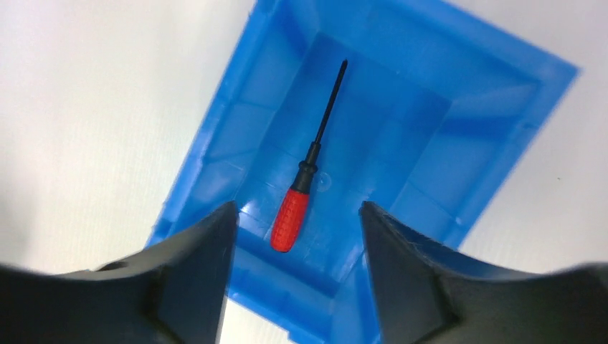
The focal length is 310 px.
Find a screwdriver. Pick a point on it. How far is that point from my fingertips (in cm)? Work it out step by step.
Where the fingertips would meet: pixel (299, 208), depth ~ 15.0 cm
Screwdriver: pixel (292, 211), depth ~ 26.3 cm
Forward = object depth - fingertip depth = 26.3 - 15.0 = 11.3 cm
Right of the fingertips ~ -0.7 cm
Down from the fingertips ~ 1.6 cm
Straight-line distance = sqrt(forward**2 + right**2 + down**2) = sqrt(11.3**2 + (-0.7)**2 + 1.6**2) = 11.4 cm
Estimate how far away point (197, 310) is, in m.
0.09
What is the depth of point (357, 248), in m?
0.28
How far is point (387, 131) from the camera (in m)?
0.26
